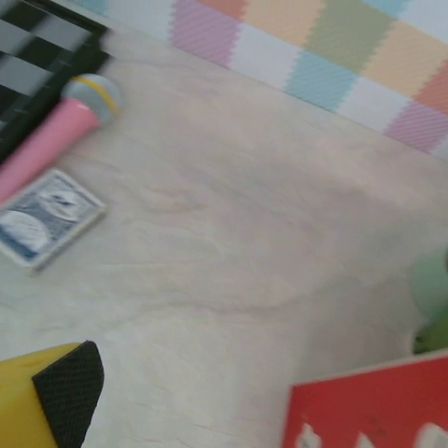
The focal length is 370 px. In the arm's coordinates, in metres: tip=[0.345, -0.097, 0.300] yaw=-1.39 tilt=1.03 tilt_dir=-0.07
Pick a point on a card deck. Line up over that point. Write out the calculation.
Card deck: at (44, 217)
Where the gripper would land: (160, 416)
Error right in the image: about -0.132 m
Error up in the image: about 0.162 m
Image right, in the arm's axes = (cos(yaw), sin(yaw)) = (cos(-1.39), sin(-1.39)) = (0.180, -0.984)
Image up, in the arm's axes = (-sin(yaw), cos(yaw)) = (0.984, 0.180)
Move = error right * image right + error up * image up = -0.132 * (0.180, -0.984) + 0.162 * (0.984, 0.180) = (0.136, 0.159) m
Goal = tip + move = (0.345, -0.097) + (0.136, 0.159) = (0.481, 0.062) m
Distance to move = sqrt(0.136^2 + 0.159^2) = 0.209 m
Lined up already (within 0.02 m)? 0.209 >= 0.02, so no
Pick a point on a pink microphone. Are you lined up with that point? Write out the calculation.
Pink microphone: at (50, 140)
Where the gripper would land: (160, 416)
Error right in the image: about -0.145 m
Error up in the image: about 0.240 m
Image right, in the arm's axes = (cos(yaw), sin(yaw)) = (cos(-1.39), sin(-1.39)) = (0.180, -0.984)
Image up, in the arm's axes = (-sin(yaw), cos(yaw)) = (0.984, 0.180)
Move = error right * image right + error up * image up = -0.145 * (0.180, -0.984) + 0.240 * (0.984, 0.180) = (0.210, 0.186) m
Goal = tip + move = (0.345, -0.097) + (0.210, 0.186) = (0.555, 0.089) m
Distance to move = sqrt(0.210^2 + 0.186^2) = 0.281 m
Lined up (within 0.02 m)? 0.281 >= 0.02, so no
